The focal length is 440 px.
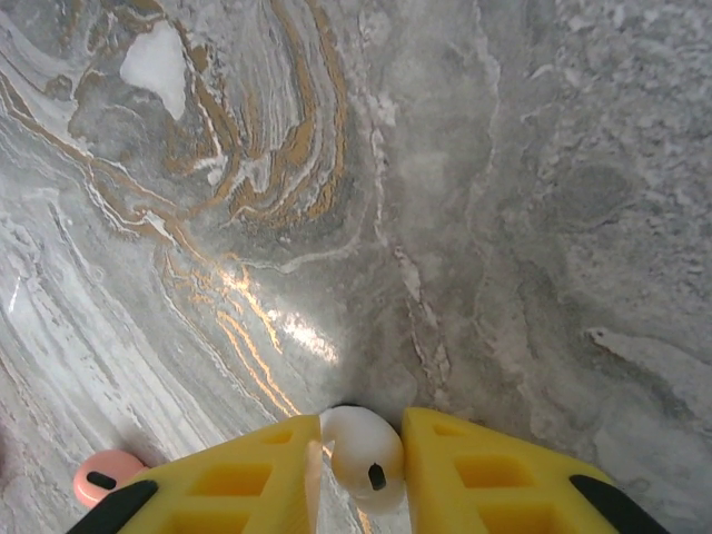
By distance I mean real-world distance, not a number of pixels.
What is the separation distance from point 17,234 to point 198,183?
0.071 m

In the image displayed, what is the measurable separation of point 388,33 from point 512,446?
0.254ft

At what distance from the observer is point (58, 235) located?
0.123 metres

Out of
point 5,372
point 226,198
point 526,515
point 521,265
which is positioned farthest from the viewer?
point 5,372

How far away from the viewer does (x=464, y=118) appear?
0.260ft

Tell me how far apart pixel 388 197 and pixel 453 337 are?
0.031 meters

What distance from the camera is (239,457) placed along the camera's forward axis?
0.072 m

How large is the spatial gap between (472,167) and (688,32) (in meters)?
0.037

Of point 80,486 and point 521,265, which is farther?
point 80,486

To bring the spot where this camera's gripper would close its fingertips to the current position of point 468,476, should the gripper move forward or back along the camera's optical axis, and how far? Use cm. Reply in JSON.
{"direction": "back", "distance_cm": 2.1}

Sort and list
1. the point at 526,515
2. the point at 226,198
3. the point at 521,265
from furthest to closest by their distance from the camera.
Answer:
the point at 226,198 > the point at 521,265 > the point at 526,515

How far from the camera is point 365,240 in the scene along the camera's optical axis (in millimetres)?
90

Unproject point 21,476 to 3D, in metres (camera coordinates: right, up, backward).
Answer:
(-0.118, -0.074, -0.151)

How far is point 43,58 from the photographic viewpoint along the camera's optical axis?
113 mm

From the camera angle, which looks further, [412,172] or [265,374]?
[265,374]

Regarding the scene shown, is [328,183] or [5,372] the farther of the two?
[5,372]

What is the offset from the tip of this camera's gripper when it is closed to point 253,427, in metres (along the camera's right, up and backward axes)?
(-0.028, -0.005, -0.016)

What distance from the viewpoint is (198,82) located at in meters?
0.098

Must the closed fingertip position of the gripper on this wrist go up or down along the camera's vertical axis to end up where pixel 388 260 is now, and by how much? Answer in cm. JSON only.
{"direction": "up", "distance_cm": 3.7}

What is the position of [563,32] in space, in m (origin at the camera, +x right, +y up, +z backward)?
(0.034, 0.039, -0.071)

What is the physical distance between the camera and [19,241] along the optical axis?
0.130 metres

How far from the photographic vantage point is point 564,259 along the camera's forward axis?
7.7 centimetres

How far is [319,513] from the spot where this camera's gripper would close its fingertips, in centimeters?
3.0

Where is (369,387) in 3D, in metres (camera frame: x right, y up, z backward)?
(0.003, -0.027, -0.096)

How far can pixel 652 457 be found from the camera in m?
0.078

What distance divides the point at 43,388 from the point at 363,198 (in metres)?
0.125

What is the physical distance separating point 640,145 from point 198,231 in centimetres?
9.2
